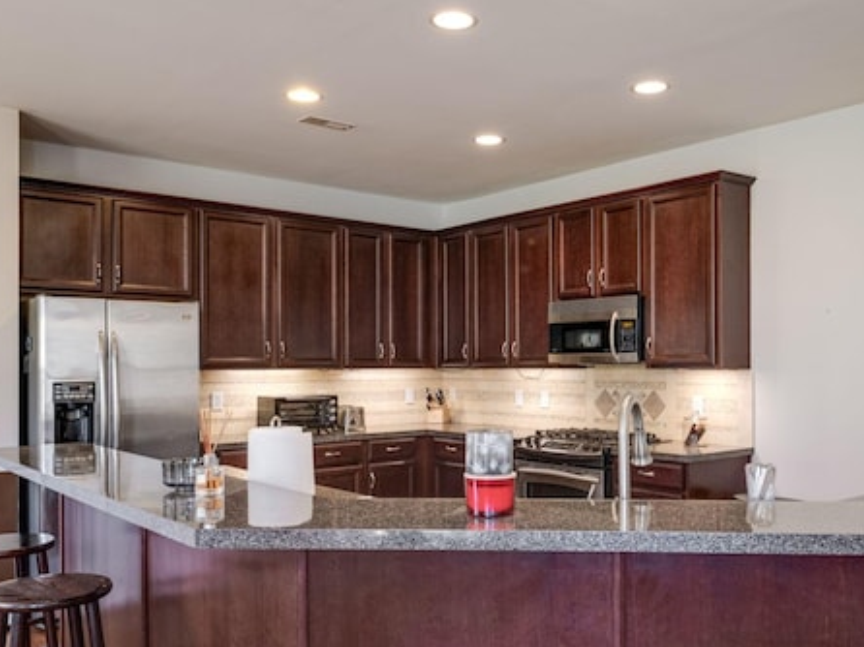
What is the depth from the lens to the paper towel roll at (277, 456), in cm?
248.6
